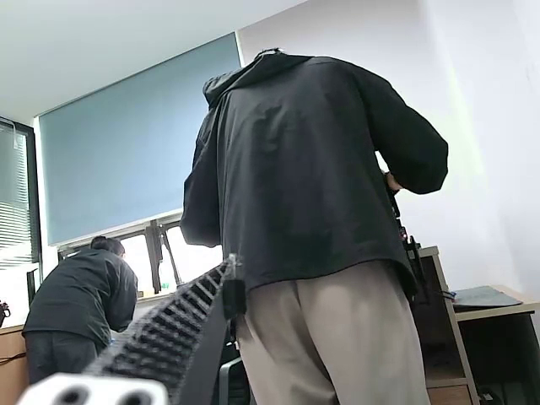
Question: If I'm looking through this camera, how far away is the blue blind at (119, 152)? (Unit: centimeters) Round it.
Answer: ~265 cm.

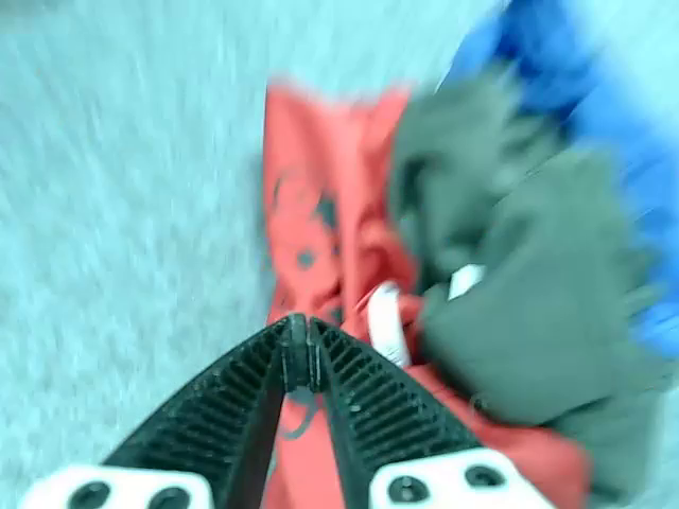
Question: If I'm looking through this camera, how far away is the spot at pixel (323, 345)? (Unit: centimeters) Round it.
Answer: ~12 cm.

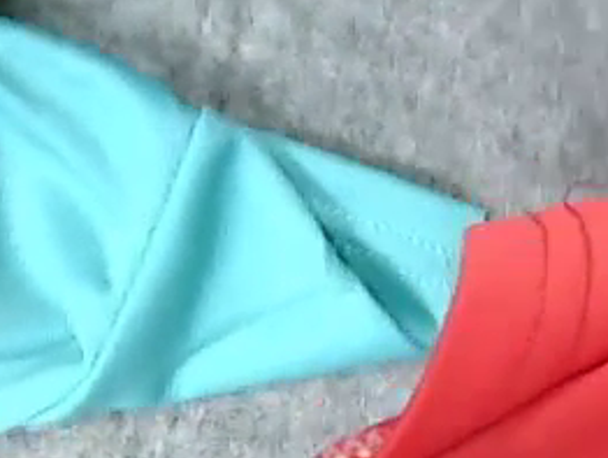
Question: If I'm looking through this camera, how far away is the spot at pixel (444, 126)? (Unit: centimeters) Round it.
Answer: ~21 cm.

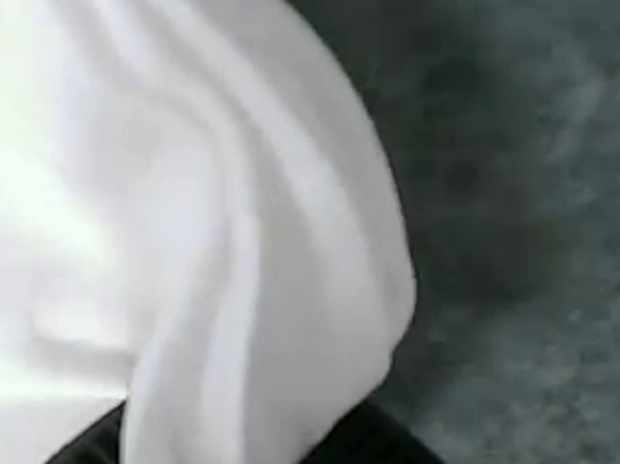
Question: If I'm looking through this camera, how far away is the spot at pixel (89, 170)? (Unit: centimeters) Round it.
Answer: ~10 cm.

